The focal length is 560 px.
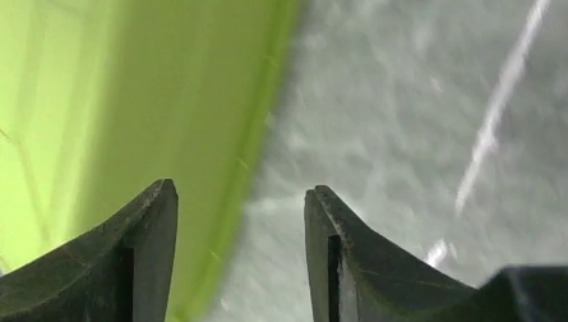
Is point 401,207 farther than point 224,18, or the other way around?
point 224,18

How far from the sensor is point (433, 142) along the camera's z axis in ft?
0.664

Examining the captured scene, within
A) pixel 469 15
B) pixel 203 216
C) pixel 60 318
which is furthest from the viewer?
pixel 203 216

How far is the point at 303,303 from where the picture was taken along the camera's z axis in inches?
9.76

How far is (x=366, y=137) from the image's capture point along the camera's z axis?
0.732 feet

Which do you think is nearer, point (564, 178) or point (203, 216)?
point (564, 178)

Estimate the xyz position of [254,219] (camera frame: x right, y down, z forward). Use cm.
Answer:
(-1.5, 2.8, 27.2)

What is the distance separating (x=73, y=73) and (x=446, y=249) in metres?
0.170

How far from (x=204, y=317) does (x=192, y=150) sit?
0.101 metres

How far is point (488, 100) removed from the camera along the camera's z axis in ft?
0.615

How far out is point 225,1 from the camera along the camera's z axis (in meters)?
0.232

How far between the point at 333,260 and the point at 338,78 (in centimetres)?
15.2

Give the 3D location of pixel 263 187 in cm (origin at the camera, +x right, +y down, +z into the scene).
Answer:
(-1.0, 1.2, 26.7)

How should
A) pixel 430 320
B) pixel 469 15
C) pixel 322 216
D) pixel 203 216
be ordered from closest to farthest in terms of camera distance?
pixel 430 320 < pixel 322 216 < pixel 469 15 < pixel 203 216

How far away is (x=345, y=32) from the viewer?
0.231 metres

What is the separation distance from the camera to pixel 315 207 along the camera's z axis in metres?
0.122

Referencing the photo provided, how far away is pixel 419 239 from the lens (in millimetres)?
207

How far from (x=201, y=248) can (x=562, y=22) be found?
0.189m

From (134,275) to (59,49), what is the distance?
185 millimetres

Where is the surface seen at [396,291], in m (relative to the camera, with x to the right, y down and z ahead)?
(0.015, 0.017, 0.076)

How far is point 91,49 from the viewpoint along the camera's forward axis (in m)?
0.227

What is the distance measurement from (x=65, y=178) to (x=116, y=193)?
0.082ft

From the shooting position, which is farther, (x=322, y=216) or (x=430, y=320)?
(x=322, y=216)
